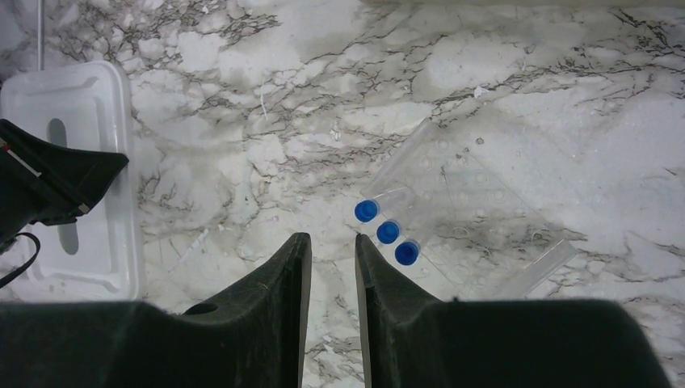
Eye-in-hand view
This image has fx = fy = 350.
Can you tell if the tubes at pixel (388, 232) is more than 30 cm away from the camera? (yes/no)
No.
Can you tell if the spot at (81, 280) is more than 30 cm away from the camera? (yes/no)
Yes.
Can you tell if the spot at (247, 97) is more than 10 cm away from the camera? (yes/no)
Yes.
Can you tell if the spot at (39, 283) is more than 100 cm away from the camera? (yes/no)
No.
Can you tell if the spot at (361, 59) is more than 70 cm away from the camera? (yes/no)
No.
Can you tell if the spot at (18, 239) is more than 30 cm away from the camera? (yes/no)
Yes.
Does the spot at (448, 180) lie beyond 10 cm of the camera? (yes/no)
Yes.
